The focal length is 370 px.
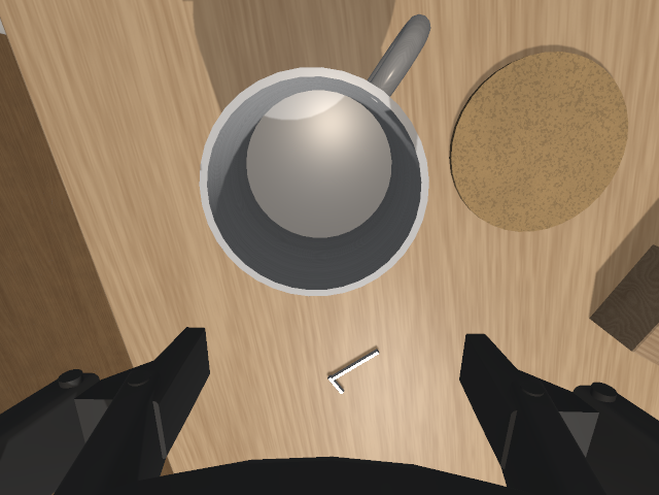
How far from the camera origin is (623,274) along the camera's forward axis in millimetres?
246

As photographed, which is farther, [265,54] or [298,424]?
[298,424]

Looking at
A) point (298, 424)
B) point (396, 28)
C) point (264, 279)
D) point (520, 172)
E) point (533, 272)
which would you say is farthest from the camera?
point (298, 424)

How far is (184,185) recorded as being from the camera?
226 mm

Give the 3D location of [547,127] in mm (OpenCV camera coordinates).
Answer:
(123, -68, 212)

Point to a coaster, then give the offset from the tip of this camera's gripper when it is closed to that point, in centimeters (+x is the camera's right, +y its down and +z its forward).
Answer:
(539, 141), offset (11.9, -9.2, 10.6)

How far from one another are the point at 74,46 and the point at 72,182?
0.075 metres

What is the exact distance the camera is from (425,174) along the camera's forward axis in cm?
14.7

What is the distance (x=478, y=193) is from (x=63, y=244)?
1.388 m

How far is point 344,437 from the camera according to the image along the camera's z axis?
29.1 cm

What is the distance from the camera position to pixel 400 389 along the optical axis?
27.6 cm

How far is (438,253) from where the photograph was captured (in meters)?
0.241

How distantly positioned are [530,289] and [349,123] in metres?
0.162

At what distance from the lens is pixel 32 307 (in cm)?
130.1

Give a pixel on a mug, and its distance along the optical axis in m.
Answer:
(318,174), 0.220 m

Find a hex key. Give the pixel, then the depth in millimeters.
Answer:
[349, 368], 266 millimeters

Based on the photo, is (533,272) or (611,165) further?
(533,272)

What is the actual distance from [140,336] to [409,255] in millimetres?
193

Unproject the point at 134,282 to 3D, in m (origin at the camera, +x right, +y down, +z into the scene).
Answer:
(-0.129, 0.023, 0.247)

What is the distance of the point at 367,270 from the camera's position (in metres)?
0.166
